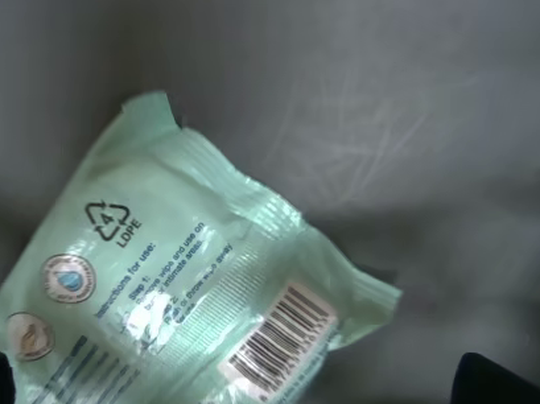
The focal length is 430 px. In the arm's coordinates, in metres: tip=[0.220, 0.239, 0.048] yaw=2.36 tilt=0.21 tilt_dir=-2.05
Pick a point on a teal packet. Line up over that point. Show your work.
Teal packet: pixel (181, 299)
Where the gripper would land: (225, 344)
Gap right in the image ≈ -0.011 m
Gap up in the image ≈ 0.012 m
Image right, in the arm's axes = (cos(yaw), sin(yaw)) = (cos(2.36), sin(2.36)) = (-0.710, 0.704)
Image up, in the arm's axes = (-sin(yaw), cos(yaw)) = (-0.704, -0.710)
Move = gap right × image right + gap up × image up = -0.011 × (-0.710, 0.704) + 0.012 × (-0.704, -0.710) = (-0.001, -0.016) m
Goal = tip + move = (0.220, 0.239) + (-0.001, -0.016) = (0.219, 0.223) m
Length of the move = √((-0.001)² + (-0.016)²) = 0.016 m
Lined up already (within 0.02 m)? 0.016 < 0.02, so yes
